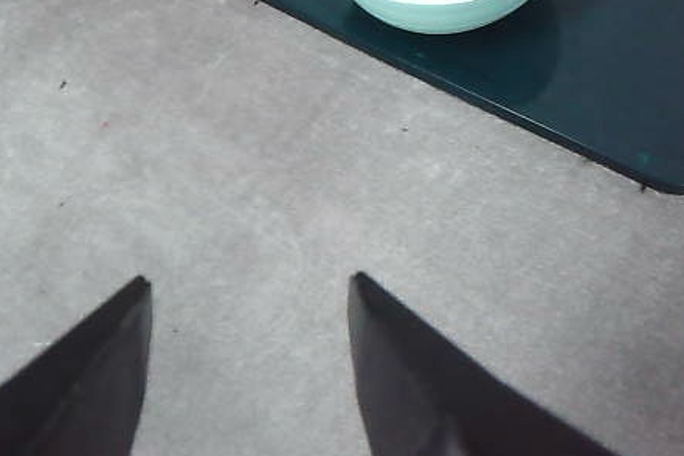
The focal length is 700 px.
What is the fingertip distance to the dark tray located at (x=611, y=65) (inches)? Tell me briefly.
Around 10.6 inches, I'd say.
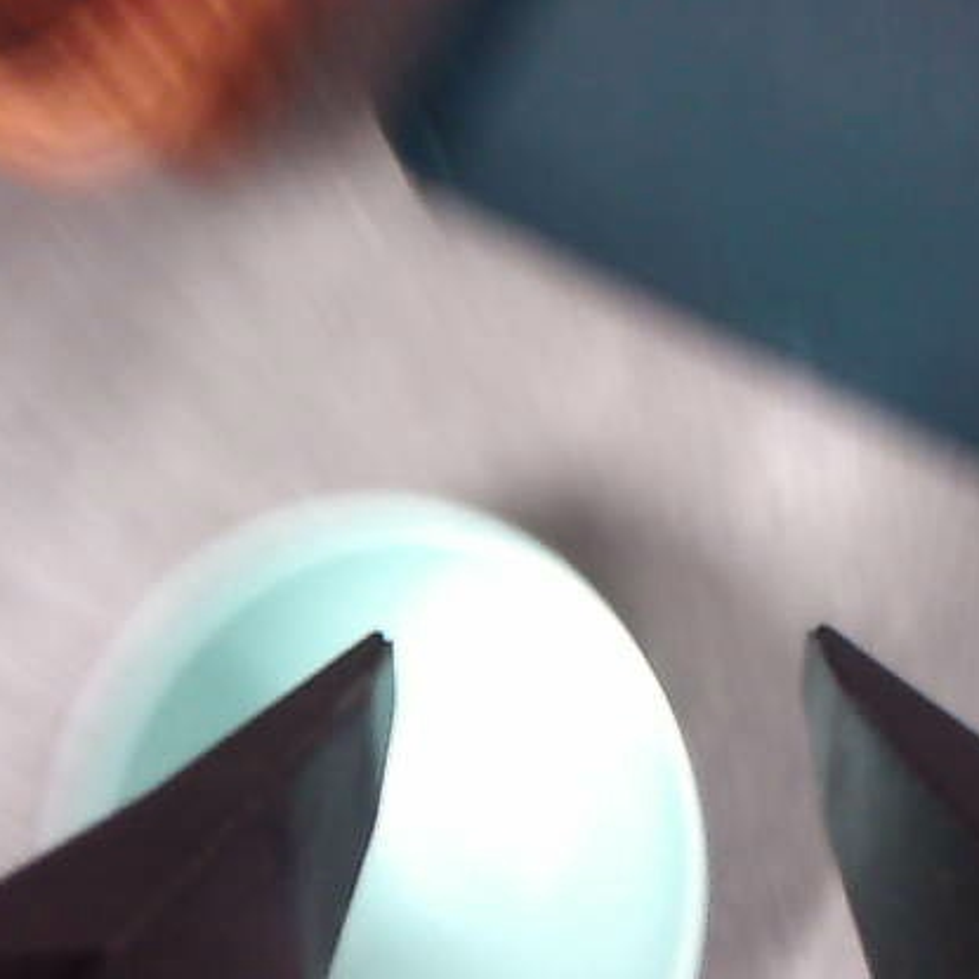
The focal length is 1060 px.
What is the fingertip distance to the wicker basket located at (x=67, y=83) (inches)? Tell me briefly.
Around 7.5 inches, I'd say.
